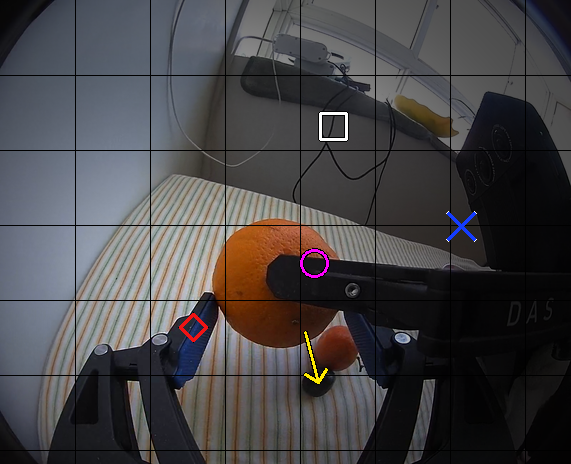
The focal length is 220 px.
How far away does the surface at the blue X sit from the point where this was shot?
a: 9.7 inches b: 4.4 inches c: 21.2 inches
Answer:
c
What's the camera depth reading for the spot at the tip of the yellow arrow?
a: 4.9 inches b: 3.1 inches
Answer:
a
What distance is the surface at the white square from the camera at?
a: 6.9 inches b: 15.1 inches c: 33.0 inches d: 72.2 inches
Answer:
b
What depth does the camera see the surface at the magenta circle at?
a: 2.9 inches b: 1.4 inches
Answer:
a
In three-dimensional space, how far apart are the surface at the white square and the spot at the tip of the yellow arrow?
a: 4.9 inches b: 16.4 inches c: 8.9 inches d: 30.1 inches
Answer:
b
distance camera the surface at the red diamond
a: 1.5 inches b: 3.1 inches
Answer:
b
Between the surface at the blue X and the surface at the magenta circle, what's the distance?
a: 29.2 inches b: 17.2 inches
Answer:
a
